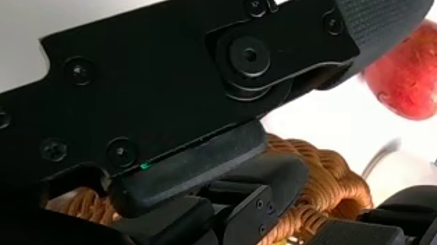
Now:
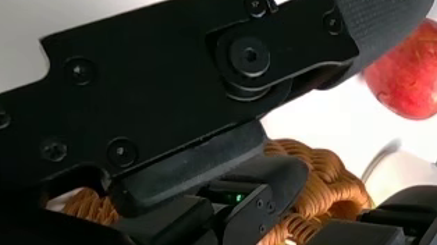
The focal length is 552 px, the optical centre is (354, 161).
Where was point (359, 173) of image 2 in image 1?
[360, 172]
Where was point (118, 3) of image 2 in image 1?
[119, 3]
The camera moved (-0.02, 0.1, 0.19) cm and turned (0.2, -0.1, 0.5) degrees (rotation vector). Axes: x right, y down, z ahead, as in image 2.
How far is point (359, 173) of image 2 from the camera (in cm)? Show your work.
Same point in image 1: (360, 172)
Lens distortion: small
With the camera's turn undone = (360, 172) rotated by (-0.2, 0.1, -0.5) degrees = (361, 174)
Parallax in x = 361 − 359 = 2 px, too small to triangulate
Depth ≈ 53.3 cm
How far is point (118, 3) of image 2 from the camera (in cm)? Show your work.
Same point in image 1: (119, 3)
Lens distortion: small
With the camera's turn undone = (119, 3) rotated by (-0.2, 0.1, -0.5) degrees = (119, 7)
Parallax in y = 7 − 3 = 4 px, too small to triangulate
Depth ≈ 20.3 cm
